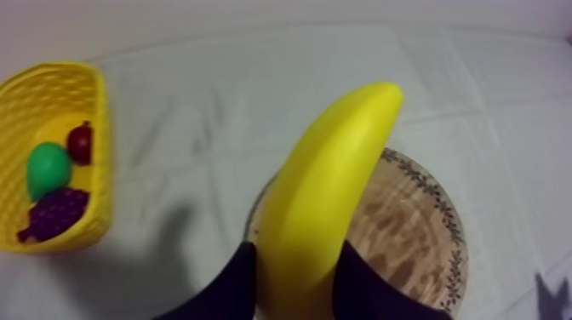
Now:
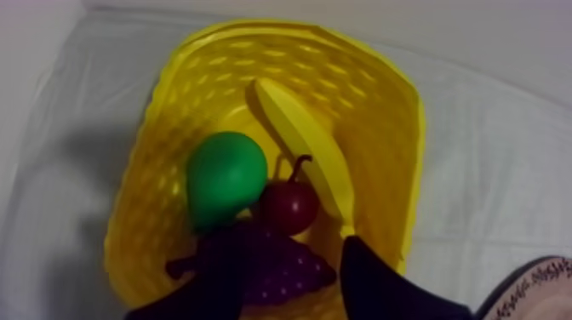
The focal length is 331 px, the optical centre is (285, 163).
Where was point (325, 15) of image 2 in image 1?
[98, 57]
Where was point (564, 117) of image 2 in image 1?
[323, 45]
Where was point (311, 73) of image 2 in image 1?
[73, 99]
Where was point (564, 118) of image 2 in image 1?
[323, 47]
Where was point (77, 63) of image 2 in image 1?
out of view
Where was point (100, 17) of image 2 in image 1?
out of view
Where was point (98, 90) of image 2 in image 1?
out of view
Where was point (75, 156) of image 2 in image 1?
out of view
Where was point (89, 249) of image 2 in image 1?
out of view
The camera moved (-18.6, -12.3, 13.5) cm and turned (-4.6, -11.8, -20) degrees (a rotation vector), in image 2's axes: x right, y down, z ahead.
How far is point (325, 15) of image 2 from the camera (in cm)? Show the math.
Same point in image 1: (98, 57)
Lens distortion: too large to triangulate
Depth by eye ≈ 38.3 cm
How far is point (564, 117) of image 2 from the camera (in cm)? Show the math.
Same point in image 1: (323, 45)
Lens distortion: too large to triangulate
Depth by eye ≈ 37.3 cm
